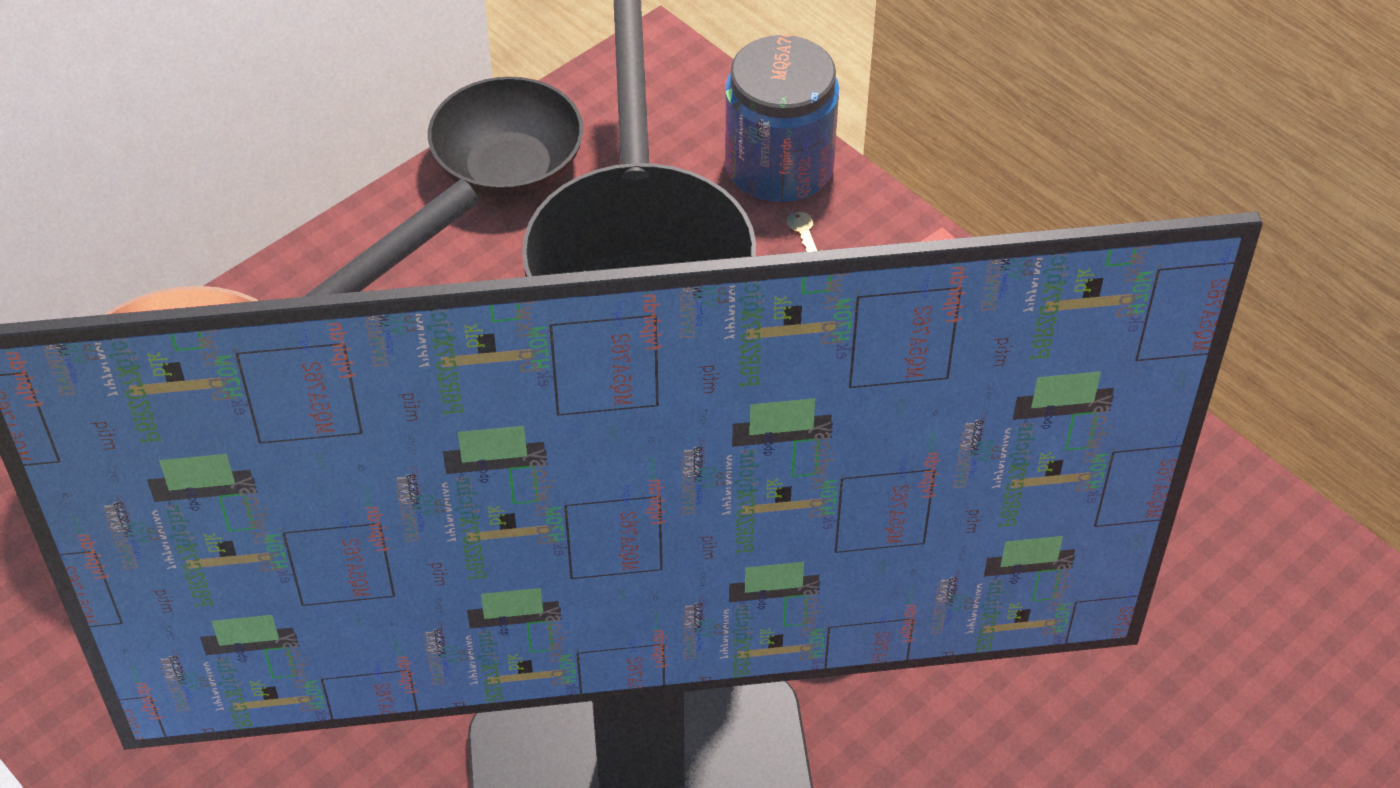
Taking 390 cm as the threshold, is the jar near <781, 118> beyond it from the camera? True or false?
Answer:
False
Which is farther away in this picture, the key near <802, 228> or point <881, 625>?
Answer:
key near <802, 228>
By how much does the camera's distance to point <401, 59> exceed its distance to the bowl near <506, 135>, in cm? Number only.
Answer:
34
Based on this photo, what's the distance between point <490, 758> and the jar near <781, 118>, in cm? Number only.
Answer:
55
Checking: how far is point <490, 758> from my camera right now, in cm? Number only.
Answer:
142
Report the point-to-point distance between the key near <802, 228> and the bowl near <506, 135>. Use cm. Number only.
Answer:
26
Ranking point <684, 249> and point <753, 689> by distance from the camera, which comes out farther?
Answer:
point <684, 249>
